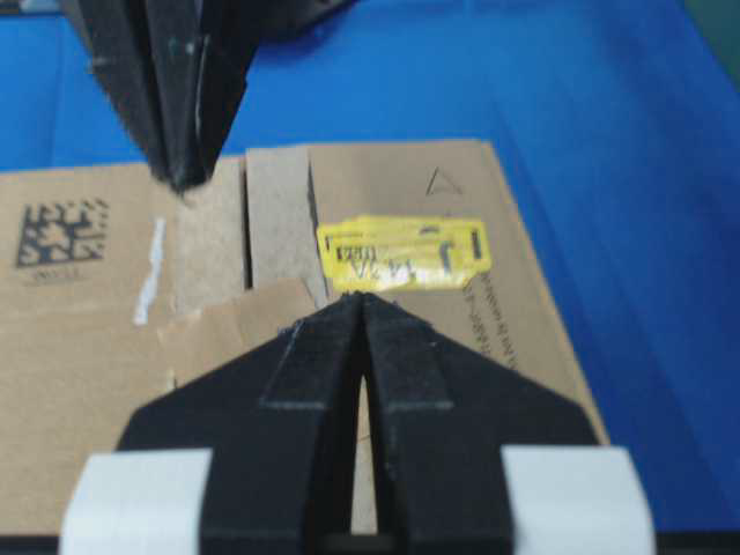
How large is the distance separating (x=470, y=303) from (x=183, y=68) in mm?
140

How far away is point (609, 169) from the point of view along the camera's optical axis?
17.80 inches

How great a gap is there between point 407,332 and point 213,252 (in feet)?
0.52

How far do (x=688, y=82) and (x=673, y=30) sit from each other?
64 mm

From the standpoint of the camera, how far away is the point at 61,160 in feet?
1.46

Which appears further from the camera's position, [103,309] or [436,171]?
[436,171]

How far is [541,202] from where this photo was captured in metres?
0.43

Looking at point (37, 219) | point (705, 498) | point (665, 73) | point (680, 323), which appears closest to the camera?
point (37, 219)

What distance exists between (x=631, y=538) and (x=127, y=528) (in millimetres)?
43

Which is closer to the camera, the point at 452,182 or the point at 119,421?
the point at 119,421

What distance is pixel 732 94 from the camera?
19.81 inches

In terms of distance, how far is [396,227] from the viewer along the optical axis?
0.887 feet

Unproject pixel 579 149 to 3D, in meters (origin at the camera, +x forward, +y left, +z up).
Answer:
(0.463, -0.132, 0.085)

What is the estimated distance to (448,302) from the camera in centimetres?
25.1

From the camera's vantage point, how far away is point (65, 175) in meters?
0.28

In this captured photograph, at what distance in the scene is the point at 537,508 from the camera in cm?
6.6

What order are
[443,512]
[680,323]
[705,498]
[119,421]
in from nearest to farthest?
[443,512] < [119,421] < [705,498] < [680,323]

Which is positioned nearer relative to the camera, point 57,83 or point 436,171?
point 436,171

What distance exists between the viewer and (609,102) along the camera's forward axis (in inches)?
19.44

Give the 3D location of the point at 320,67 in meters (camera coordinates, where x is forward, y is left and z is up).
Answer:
(0.509, 0.031, 0.149)

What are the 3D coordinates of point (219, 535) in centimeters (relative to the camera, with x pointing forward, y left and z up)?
(6.2, 1.2, -2.1)
